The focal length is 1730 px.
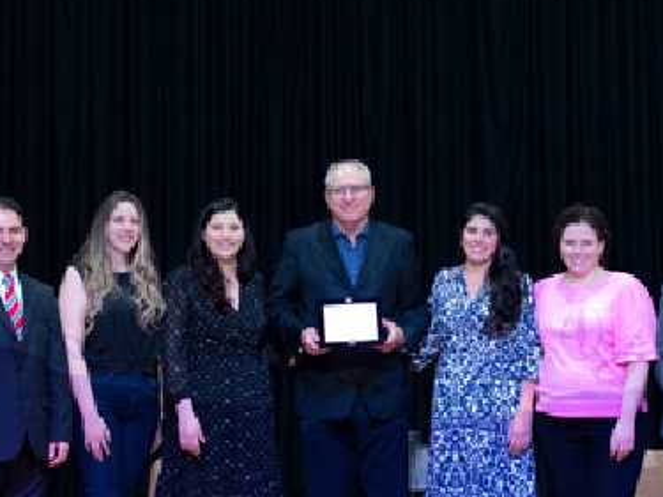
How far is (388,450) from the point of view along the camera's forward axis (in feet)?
20.1

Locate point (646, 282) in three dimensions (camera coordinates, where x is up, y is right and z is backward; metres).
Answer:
(-0.19, 1.81, -9.92)

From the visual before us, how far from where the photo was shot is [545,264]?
987cm

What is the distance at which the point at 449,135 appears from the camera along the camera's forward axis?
10002mm

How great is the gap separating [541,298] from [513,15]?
13.6 feet

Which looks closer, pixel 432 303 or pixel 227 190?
pixel 432 303

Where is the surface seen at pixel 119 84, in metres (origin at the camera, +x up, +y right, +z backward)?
(0.96, -1.24, -10.20)

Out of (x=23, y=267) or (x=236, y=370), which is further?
(x=23, y=267)

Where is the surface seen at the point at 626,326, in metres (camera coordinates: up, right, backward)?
(-0.27, 1.03, -6.00)

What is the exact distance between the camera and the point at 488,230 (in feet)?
19.9

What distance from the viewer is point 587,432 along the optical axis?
19.7 feet

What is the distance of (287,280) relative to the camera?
6.22 m

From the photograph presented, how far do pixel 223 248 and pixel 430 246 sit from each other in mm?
4079

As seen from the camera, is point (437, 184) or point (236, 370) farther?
point (437, 184)

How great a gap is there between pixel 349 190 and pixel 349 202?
0.14 feet

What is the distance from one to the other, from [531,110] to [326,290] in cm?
412

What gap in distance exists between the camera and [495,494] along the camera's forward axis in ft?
19.8

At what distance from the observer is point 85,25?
33.5ft

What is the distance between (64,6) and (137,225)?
4.55 metres

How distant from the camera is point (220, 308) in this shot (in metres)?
6.01

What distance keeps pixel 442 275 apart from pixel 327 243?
1.46 feet
